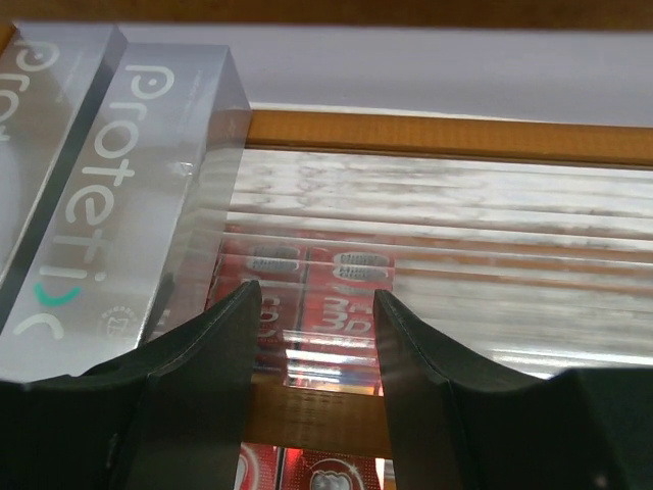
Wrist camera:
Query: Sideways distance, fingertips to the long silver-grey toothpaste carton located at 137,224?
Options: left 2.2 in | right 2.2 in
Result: left 2.2 in
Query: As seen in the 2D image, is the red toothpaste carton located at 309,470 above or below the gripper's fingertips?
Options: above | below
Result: below
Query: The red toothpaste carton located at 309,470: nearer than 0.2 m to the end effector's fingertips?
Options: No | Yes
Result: Yes
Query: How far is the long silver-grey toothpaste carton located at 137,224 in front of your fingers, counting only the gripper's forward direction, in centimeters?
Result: 0.8 cm.
